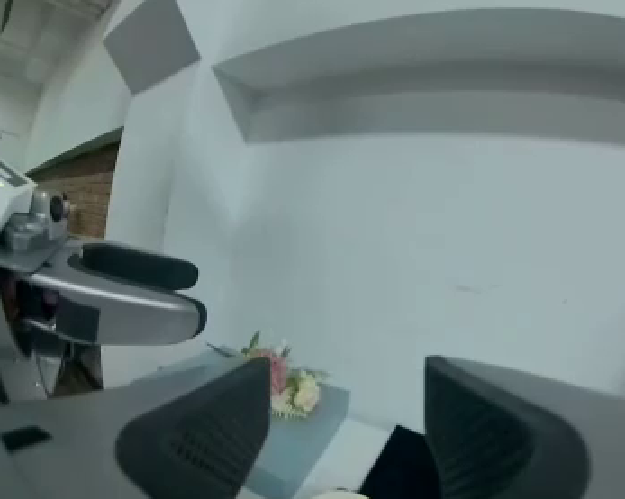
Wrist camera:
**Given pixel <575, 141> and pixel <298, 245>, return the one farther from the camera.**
Pixel <298, 245>.

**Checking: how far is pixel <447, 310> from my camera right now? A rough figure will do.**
~0.47 metres.

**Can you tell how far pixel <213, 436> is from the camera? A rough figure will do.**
~0.08 metres.

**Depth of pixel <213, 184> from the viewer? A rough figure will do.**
~0.66 metres.

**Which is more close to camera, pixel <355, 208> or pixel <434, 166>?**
Pixel <434, 166>.

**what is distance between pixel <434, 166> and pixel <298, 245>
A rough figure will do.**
~0.34 metres.

